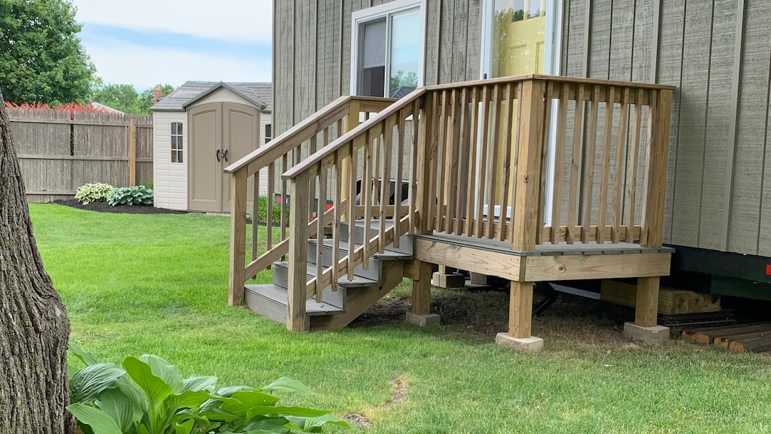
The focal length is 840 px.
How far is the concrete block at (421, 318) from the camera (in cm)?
603.9
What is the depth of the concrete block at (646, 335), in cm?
546.7
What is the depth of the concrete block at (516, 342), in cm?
508.6
